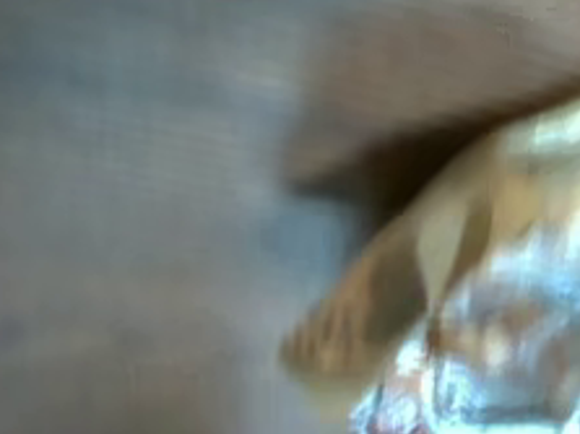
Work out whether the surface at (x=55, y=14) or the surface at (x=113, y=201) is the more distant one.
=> surface at (x=113, y=201)
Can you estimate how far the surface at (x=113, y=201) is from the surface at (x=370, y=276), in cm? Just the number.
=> 6.9
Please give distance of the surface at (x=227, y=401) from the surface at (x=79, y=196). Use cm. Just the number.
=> 9.1
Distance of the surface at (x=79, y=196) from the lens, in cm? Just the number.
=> 20.7
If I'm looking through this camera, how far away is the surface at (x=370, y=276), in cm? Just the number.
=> 17.5
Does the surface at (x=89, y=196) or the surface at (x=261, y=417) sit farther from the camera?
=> surface at (x=261, y=417)
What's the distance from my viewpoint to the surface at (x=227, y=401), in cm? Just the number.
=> 26.7
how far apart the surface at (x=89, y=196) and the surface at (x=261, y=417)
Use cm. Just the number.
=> 10.2
